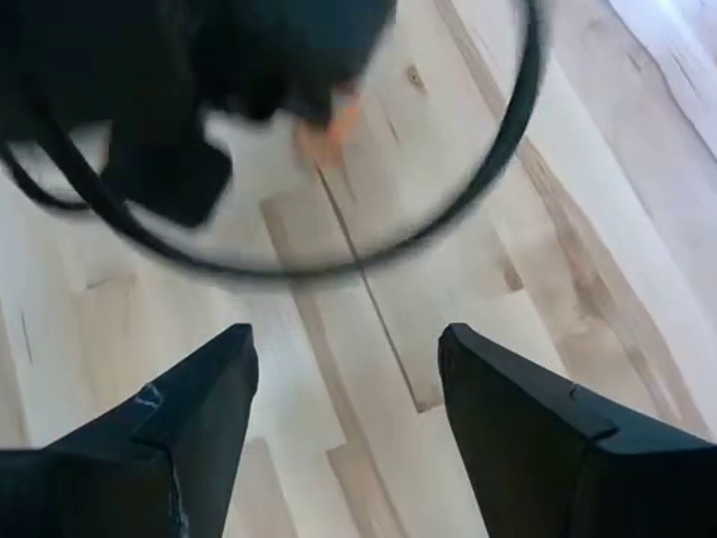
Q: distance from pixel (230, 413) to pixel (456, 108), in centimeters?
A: approximately 28.9 centimeters
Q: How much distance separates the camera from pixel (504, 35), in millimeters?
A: approximately 340 millimeters
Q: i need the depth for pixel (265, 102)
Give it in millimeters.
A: approximately 208 millimeters
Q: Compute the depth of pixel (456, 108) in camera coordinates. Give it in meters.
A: approximately 0.327 meters
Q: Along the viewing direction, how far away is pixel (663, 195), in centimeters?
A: approximately 31.6 centimeters
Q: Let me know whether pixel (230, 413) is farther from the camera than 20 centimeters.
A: no
